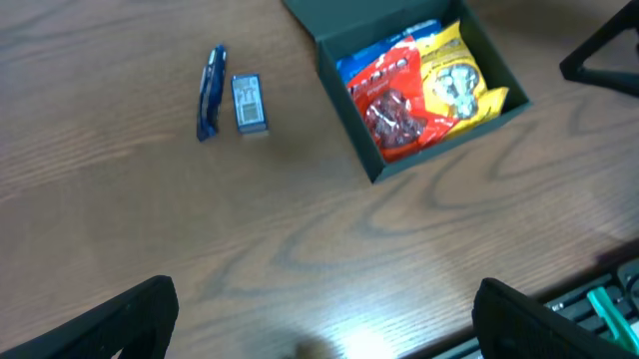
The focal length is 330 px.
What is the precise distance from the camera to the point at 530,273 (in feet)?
1.34

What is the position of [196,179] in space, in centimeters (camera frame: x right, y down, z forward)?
(-17.0, 0.0, 43.9)

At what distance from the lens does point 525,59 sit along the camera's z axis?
0.48 m

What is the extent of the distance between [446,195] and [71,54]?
588 mm

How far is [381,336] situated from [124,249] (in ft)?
1.14

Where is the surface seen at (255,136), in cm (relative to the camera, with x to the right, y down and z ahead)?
(-9.3, -6.1, 45.3)

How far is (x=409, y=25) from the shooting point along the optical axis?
0.44 meters

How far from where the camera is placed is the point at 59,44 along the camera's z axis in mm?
489

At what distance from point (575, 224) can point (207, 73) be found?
0.54 m

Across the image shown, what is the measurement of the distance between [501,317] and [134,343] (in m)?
0.09

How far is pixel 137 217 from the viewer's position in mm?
428

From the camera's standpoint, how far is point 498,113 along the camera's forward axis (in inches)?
15.33

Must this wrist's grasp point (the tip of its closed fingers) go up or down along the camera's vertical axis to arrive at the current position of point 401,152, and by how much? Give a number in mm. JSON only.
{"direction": "up", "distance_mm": 67}

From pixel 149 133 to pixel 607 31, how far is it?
491 mm

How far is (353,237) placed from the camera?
42.1 cm

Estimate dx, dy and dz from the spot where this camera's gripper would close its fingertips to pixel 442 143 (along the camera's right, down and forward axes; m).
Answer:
(0.137, -0.075, 0.268)

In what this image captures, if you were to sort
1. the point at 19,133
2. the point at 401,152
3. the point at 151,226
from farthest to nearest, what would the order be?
the point at 19,133, the point at 151,226, the point at 401,152

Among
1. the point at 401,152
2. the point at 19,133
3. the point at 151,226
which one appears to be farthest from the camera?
the point at 19,133

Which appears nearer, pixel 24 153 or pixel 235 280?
pixel 235 280

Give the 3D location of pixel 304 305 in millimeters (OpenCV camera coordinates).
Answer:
(-22, 157, 402)

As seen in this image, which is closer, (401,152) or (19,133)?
(401,152)

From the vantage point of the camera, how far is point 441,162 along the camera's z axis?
44.3cm

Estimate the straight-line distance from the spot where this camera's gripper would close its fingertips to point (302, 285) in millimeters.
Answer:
329

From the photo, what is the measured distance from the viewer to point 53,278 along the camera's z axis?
1.349 feet

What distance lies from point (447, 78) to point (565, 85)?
0.21 m

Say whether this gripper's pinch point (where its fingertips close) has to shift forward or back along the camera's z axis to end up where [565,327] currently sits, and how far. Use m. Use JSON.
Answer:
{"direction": "back", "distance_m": 0.031}

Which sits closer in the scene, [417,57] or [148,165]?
[417,57]
